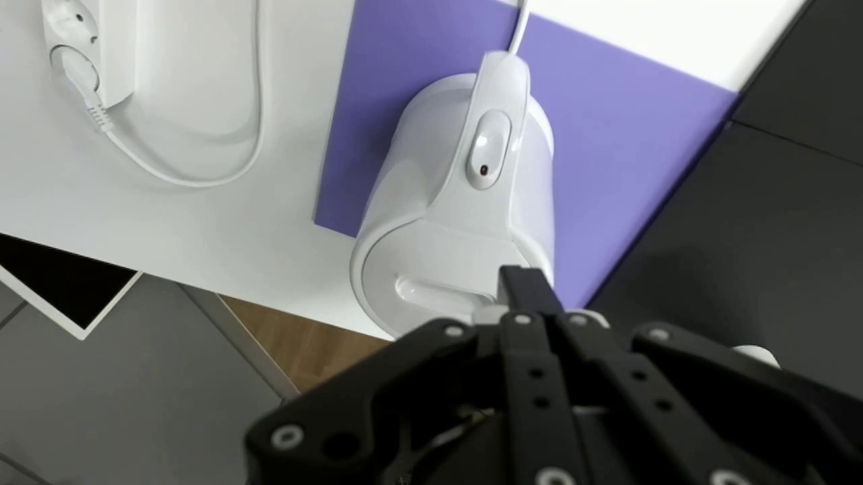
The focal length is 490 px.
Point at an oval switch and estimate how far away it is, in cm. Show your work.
Position in the image: (489, 149)
Opposite edges: (476, 189), (500, 111)
Span in the image = sqrt((500 - 476)**2 + (189 - 111)**2) = 82 px
Real span ~ 4.0 cm
Distance = focal length * real span / span in the image = 490 * 4.0 / 82 = 23.9 cm
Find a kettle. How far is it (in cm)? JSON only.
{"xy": [449, 252], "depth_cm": 27.3}
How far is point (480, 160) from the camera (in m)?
0.243
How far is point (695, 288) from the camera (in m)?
0.480
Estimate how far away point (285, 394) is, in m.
2.005
